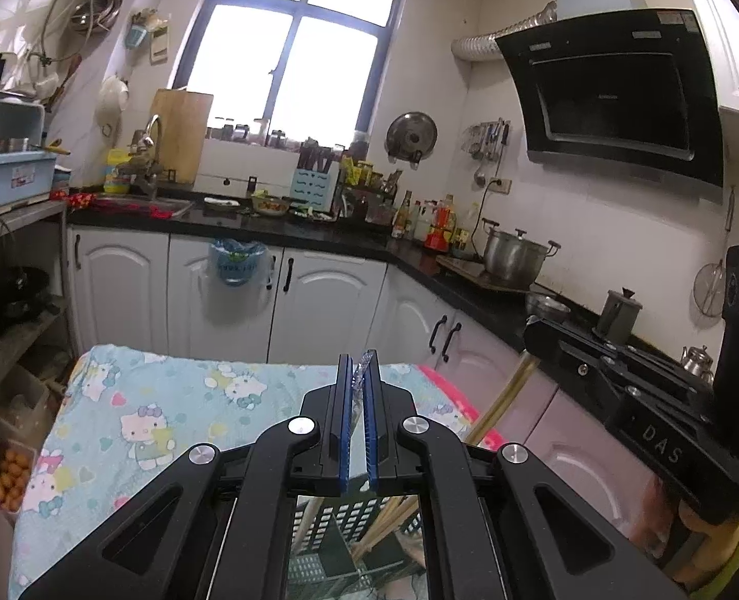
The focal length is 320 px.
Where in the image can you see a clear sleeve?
(363, 366)

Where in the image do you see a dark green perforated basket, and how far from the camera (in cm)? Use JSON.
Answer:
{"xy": [348, 522], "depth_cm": 26.4}

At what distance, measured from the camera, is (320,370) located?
64.8 cm

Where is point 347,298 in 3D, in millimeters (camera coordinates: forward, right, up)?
(1222, -85, 7)

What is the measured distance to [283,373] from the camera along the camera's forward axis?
598mm

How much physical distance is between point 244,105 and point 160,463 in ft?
5.377

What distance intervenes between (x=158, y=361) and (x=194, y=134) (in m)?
1.213

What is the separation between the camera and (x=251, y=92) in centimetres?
131.7

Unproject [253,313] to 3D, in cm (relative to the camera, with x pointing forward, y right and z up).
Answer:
(110.8, -42.4, -5.0)

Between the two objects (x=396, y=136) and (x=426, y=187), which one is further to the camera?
(x=426, y=187)

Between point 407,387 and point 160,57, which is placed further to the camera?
point 160,57

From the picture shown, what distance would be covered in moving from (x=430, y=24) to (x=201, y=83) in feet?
4.571

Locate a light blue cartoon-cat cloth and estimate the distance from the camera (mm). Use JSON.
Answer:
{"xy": [147, 424], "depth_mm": 359}

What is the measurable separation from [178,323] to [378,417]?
1160 millimetres

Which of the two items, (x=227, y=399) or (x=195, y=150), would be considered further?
(x=195, y=150)

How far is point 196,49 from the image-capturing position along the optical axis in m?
1.087

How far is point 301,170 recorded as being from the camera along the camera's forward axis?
57.69 inches

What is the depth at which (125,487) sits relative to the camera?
251 millimetres

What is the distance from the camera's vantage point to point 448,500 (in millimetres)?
52

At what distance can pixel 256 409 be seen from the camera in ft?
1.589
